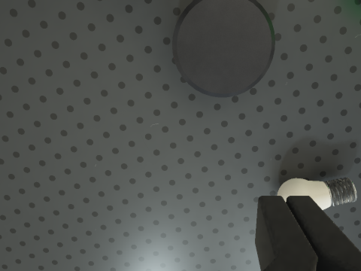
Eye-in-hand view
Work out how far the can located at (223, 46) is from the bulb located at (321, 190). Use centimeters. About 16.8 centimeters
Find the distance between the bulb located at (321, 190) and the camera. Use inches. About 10.7 inches
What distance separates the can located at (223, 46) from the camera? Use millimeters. About 230 millimeters
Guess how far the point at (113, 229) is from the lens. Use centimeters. About 33.0 centimeters
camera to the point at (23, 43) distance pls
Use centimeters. About 27.0 centimeters
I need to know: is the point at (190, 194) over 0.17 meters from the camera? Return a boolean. True
